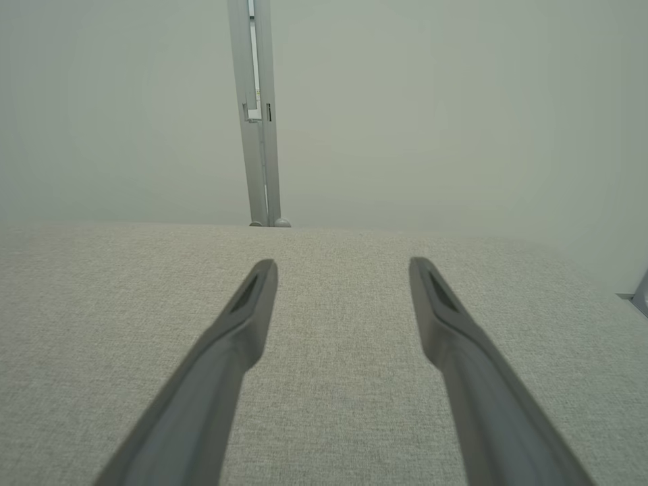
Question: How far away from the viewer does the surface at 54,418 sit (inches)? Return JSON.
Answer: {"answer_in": 8.3}

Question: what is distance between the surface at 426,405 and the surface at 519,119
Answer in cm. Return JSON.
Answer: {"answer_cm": 66.3}

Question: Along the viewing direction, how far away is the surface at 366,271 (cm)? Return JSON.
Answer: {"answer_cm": 37.3}

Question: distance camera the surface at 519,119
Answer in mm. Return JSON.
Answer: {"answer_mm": 668}

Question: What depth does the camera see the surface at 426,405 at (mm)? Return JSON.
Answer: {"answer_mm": 228}

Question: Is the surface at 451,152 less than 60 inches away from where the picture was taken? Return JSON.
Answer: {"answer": true}

